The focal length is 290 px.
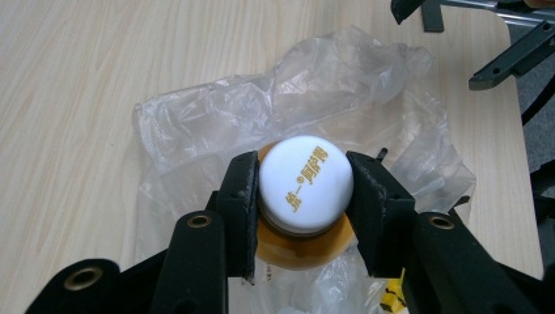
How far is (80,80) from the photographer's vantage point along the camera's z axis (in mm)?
285

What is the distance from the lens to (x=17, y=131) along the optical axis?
268mm

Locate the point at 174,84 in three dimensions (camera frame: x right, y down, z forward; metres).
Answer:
(-0.103, -0.073, 0.284)

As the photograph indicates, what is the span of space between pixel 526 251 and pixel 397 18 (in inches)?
8.76

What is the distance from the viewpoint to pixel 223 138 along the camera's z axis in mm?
221

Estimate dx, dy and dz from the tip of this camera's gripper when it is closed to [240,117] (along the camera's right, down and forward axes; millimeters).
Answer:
(-39, -39, 107)

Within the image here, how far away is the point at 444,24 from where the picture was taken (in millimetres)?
308

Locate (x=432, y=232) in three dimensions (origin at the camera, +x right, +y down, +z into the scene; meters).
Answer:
(0.036, 0.017, 0.065)

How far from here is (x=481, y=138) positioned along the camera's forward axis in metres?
0.269

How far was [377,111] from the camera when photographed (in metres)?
0.274

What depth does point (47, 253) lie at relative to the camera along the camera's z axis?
23.6cm

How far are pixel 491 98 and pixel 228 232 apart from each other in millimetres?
317

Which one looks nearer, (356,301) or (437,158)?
(356,301)

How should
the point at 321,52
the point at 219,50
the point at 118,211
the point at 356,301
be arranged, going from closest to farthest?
the point at 356,301 → the point at 118,211 → the point at 321,52 → the point at 219,50

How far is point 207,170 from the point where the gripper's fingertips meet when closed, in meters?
0.102

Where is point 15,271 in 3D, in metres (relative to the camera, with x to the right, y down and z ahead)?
(-0.215, 0.094, 0.232)

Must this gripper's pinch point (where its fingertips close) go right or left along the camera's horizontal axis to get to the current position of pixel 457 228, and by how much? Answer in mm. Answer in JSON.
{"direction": "right", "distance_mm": 33}

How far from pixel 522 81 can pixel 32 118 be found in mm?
1350

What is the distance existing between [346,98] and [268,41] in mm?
103

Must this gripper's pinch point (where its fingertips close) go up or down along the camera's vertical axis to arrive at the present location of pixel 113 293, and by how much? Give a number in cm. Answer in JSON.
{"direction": "down", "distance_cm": 1.9}

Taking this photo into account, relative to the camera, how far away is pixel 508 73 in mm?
150

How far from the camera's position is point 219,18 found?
30.8 centimetres

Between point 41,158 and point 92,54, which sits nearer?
point 41,158

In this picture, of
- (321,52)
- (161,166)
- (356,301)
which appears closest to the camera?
(356,301)

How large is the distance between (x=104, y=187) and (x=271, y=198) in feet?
0.740

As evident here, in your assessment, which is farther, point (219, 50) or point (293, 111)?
point (219, 50)
